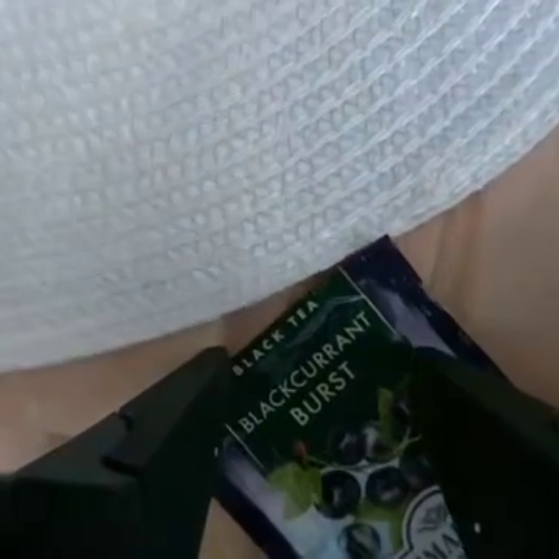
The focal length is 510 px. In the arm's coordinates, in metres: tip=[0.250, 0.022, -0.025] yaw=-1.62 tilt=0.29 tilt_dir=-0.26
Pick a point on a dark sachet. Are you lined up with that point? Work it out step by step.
Dark sachet: at (329, 494)
Going straight down, the gripper lands at: (326, 366)
Gap right in the image ≈ -0.001 m
Gap up in the image ≈ -0.022 m
Image right, in the arm's axes = (cos(yaw), sin(yaw)) = (cos(-1.62), sin(-1.62)) = (-0.049, -0.999)
Image up, in the arm's axes = (-sin(yaw), cos(yaw)) = (0.999, -0.049)
Move = gap right × image right + gap up × image up = -0.001 × (-0.049, -0.999) + (-0.022) × (0.999, -0.049) = (-0.022, 0.002) m
Target = tip + move = (0.250, 0.022) + (-0.022, 0.002) = (0.228, 0.024) m
Distance to move = √((-0.022)² + 0.002²) = 0.022 m
Lined up (within 0.02 m)? 0.022 ≥ 0.02, so no
